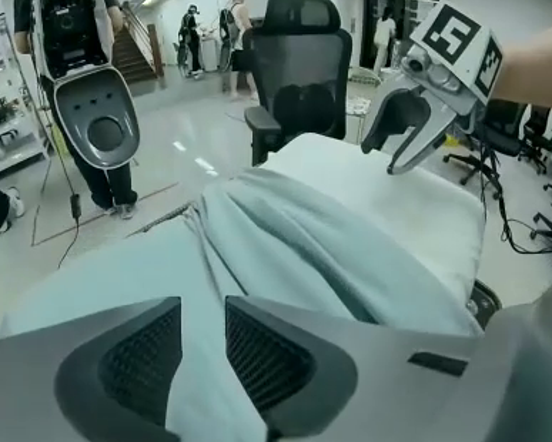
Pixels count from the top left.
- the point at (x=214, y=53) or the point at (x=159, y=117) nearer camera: the point at (x=159, y=117)
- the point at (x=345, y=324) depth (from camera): 0.3 feet
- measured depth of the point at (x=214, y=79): 12.3 feet
